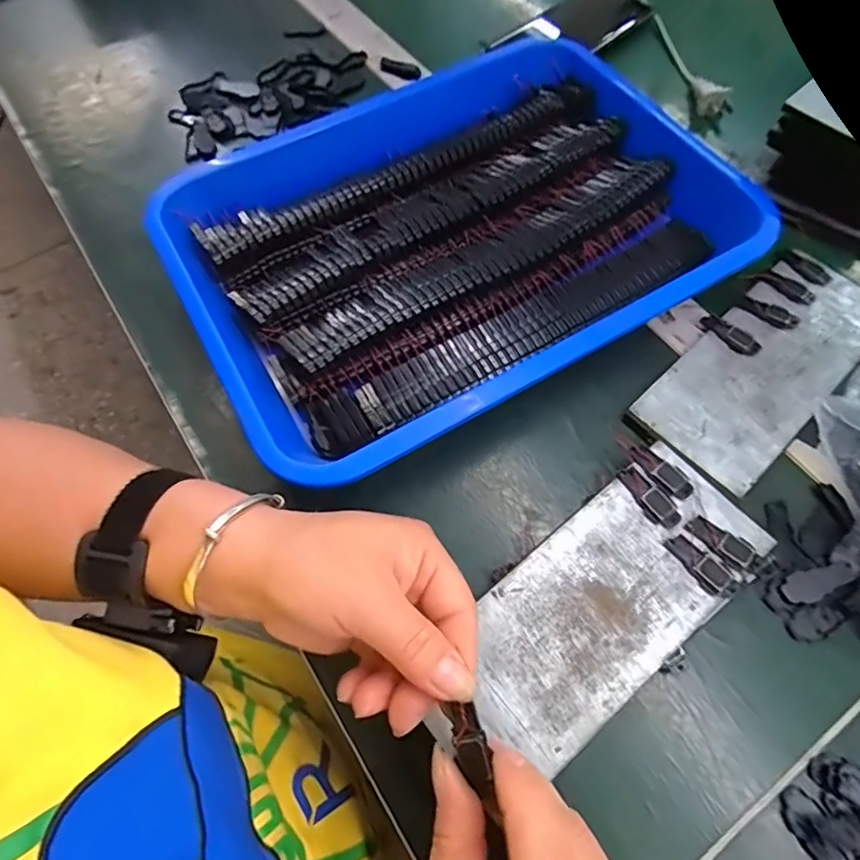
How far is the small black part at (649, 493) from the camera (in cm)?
29.3
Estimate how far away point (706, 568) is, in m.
0.274
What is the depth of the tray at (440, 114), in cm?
37.1
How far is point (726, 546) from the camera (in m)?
0.277
